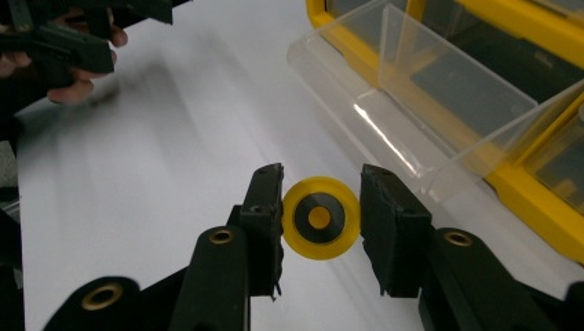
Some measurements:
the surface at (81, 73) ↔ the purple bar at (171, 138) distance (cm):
Not found
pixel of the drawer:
(413, 117)
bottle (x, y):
Not in frame
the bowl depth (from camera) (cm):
Not in the image
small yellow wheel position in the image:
(320, 219)
